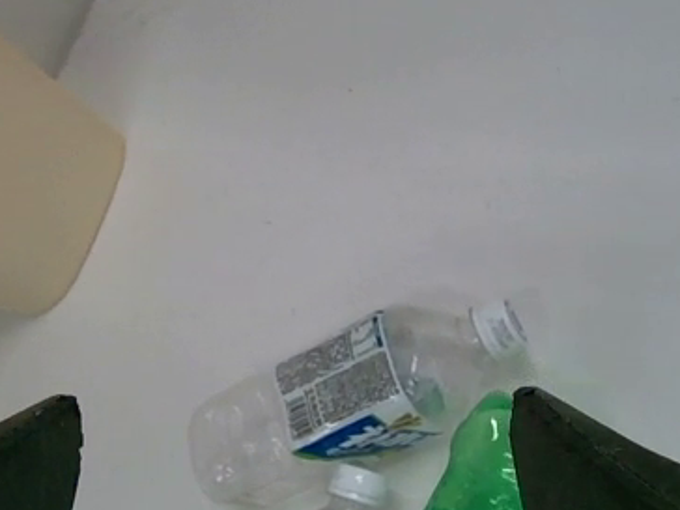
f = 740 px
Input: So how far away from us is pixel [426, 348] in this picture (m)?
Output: Around 0.364 meters.
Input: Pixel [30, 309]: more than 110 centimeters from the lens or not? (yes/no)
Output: No.
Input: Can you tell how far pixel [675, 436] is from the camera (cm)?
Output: Around 33.8 centimeters.
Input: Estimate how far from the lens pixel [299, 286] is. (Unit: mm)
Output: Around 500 millimeters.
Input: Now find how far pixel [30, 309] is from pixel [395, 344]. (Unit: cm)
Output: Around 40.4 centimeters.
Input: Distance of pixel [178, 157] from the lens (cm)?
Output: Around 63.3 centimeters.
